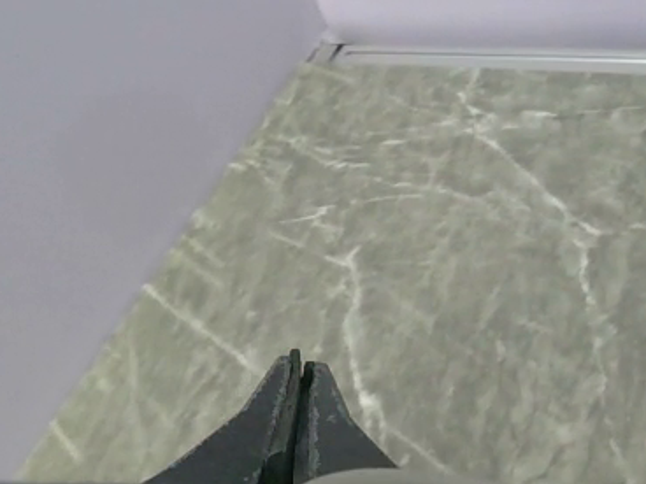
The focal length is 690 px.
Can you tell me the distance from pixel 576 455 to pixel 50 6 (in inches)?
19.92

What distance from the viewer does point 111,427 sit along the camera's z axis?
56.8cm

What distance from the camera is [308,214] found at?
0.65 m

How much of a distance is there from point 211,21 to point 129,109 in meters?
0.14

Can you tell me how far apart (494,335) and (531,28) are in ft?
1.24

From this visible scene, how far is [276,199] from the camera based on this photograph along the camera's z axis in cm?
67.7

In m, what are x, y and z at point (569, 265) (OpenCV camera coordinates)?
(0.186, 0.018, 0.514)

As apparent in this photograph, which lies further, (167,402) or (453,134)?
(453,134)

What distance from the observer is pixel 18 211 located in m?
0.55

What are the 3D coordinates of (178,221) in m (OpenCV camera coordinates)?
(-0.145, -0.019, 0.696)

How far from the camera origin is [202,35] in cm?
68.7

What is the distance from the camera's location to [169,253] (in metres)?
0.68

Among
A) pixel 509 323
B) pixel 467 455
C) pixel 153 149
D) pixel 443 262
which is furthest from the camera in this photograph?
pixel 153 149

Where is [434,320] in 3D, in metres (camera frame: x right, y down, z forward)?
(0.086, 0.061, 0.526)

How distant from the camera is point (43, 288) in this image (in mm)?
578

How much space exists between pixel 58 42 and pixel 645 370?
0.50 metres

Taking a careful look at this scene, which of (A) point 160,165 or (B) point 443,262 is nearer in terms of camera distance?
(B) point 443,262

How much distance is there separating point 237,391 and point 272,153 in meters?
0.28

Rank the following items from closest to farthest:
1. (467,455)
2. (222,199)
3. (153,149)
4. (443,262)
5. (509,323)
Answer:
1. (467,455)
2. (509,323)
3. (443,262)
4. (153,149)
5. (222,199)

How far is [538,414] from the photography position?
44.9cm

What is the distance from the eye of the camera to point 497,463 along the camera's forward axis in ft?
1.44

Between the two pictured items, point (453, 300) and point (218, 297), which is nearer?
point (453, 300)

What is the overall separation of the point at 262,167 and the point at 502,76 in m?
0.25
